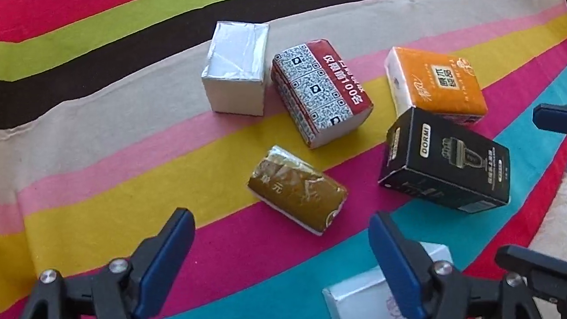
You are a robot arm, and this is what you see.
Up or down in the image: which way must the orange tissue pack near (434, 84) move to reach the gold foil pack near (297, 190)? Down
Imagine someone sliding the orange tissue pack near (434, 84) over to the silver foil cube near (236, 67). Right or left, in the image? Left
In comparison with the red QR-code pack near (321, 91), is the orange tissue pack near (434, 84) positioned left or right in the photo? Right
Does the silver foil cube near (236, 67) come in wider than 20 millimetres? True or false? True
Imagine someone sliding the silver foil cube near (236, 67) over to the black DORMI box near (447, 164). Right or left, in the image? Right
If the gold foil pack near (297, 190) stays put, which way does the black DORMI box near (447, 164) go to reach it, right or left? Left
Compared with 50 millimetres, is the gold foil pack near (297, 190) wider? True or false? False
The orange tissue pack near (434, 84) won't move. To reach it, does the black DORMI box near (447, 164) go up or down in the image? Up
